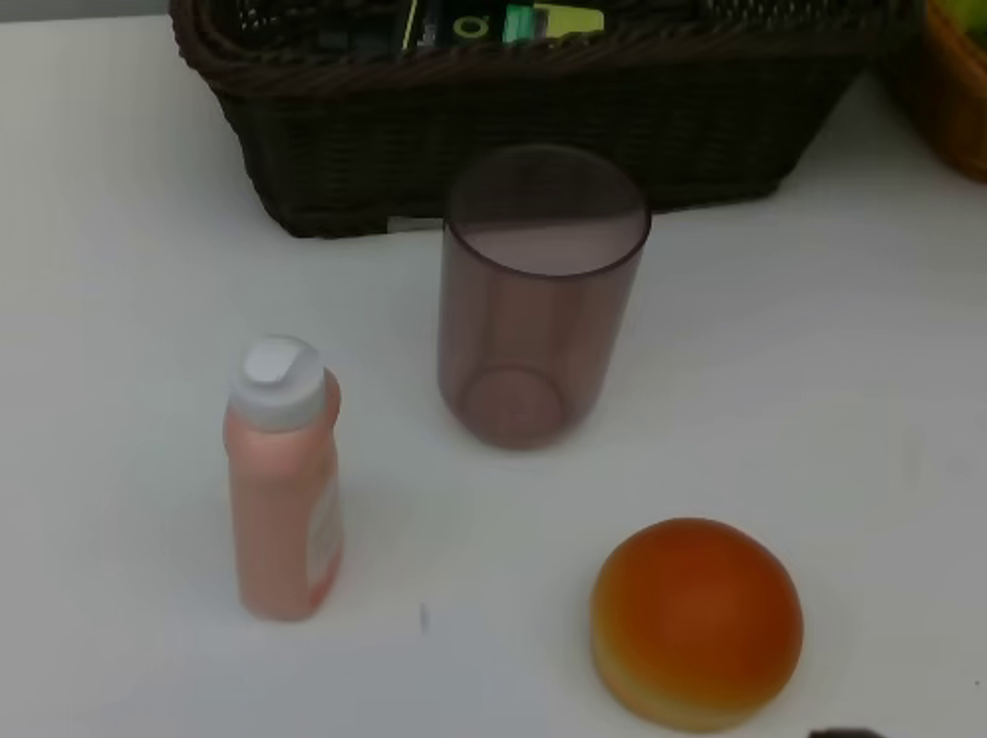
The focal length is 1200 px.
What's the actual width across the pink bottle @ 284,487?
3.5cm

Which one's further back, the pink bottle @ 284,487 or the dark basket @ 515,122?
The dark basket is further away.

